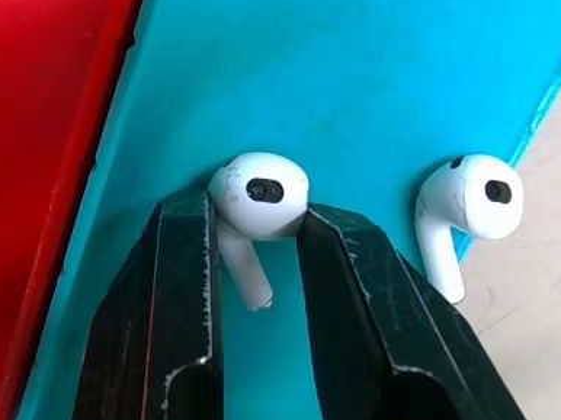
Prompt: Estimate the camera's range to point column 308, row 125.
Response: It's about 10.5 centimeters away.

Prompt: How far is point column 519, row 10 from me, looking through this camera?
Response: Roughly 10.6 centimeters from the viewpoint.

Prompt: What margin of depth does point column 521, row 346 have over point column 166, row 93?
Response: By about 4.5 centimeters.

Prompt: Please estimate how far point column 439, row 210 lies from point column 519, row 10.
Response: Looks like 3.9 centimeters.

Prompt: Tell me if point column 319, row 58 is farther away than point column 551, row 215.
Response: no

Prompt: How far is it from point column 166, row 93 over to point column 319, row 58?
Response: Just about 2.8 centimeters.

